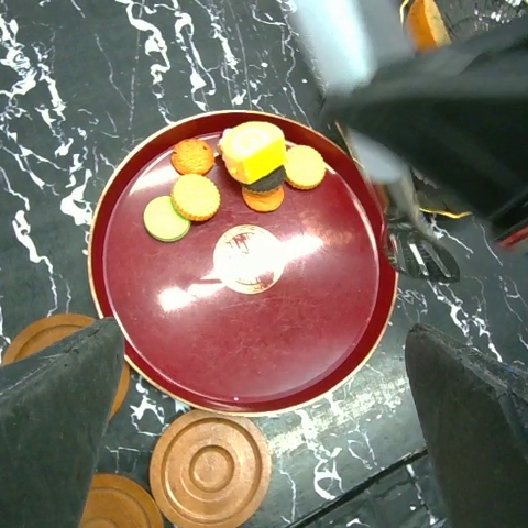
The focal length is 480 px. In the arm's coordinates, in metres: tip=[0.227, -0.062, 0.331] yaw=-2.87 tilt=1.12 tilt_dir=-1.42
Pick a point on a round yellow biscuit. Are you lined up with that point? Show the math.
Round yellow biscuit: pixel (195, 193)
Spot straight below the gripper: (188, 359)
Offset right in the picture ≈ -0.002 m
Offset up in the picture ≈ 0.158 m
Picture right, in the arm's axes = (cos(yaw), sin(yaw)) = (cos(-2.87), sin(-2.87)) = (-0.963, -0.268)
Picture up, in the arm's axes = (-sin(yaw), cos(yaw)) = (0.268, -0.963)
Move = offset right × picture right + offset up × picture up = -0.002 × (-0.963, -0.268) + 0.158 × (0.268, -0.963) = (0.044, -0.152) m
Target = tip + move = (0.227, -0.062) + (0.044, -0.152) = (0.271, -0.214) m
Length of the move = √(0.044² + (-0.152)²) = 0.158 m
Lined up (within 0.02 m)? 0.158 ≥ 0.02, so no
